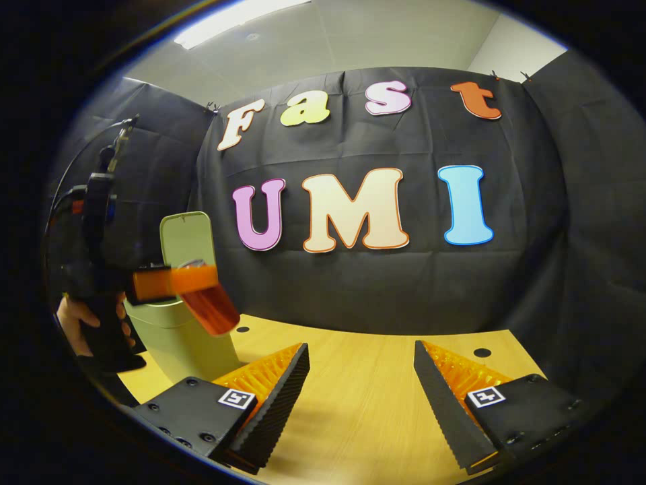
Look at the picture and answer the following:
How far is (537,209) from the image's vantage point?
43.3 centimetres

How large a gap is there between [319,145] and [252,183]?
337mm

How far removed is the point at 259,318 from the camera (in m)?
0.893

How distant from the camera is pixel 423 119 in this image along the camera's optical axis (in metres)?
0.609

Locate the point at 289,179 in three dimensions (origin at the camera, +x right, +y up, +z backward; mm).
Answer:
(-139, 274, -796)

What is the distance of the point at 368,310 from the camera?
2.282 ft

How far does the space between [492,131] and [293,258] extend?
0.935m

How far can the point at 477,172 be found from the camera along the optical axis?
0.532 m

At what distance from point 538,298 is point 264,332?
1.044 metres

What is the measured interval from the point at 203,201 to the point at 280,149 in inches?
21.06

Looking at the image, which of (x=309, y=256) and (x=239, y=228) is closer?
(x=309, y=256)

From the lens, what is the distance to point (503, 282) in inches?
19.69

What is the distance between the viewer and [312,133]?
0.771 m

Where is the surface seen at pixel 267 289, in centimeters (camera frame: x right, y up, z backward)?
(-23.6, -21.8, -85.3)

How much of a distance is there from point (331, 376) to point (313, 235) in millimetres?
520

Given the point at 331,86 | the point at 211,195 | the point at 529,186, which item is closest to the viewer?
the point at 529,186

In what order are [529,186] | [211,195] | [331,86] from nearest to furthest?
[529,186] < [331,86] < [211,195]

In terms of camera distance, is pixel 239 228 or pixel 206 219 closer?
pixel 206 219

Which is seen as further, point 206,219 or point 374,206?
point 374,206

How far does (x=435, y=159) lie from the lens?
597mm

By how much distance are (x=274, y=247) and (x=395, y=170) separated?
1.798 ft

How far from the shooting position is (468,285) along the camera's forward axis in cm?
55.4

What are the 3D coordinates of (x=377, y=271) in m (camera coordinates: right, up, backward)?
(0.175, -0.107, -0.678)
